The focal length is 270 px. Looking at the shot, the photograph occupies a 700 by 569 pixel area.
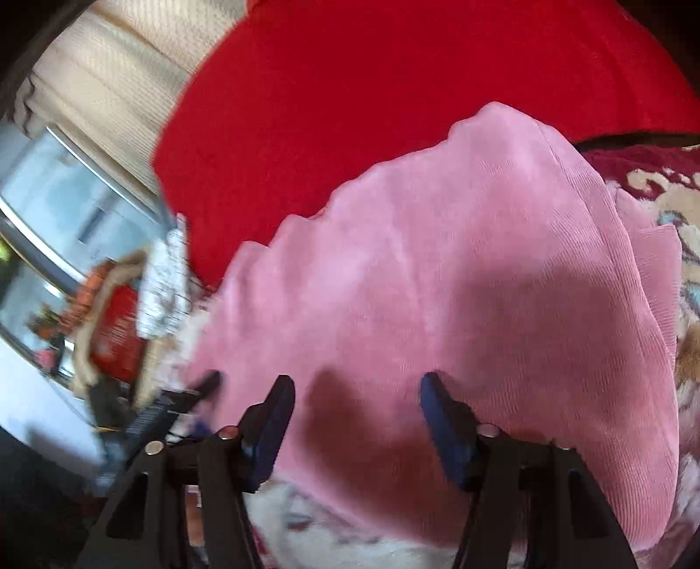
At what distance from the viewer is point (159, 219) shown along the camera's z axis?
3.295 feet

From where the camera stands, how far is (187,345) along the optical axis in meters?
0.527

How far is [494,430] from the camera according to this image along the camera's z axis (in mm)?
74

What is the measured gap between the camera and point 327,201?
38.6cm

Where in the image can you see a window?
[84,268]

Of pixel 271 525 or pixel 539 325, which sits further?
pixel 271 525

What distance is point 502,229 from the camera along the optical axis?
131 mm

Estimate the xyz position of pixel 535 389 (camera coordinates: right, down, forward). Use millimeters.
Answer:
(79, 35, 94)

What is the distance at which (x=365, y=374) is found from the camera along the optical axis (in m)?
0.150

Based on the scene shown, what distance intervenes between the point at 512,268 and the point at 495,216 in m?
0.036

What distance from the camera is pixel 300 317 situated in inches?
8.18

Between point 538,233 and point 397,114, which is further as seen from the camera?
point 397,114

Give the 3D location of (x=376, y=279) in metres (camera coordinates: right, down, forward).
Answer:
(0.015, -0.019, 0.179)

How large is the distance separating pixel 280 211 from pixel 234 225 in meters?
0.150

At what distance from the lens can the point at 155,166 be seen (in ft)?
2.054

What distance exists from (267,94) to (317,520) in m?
0.569

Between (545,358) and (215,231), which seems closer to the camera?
(545,358)

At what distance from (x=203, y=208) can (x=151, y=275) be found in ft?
1.084
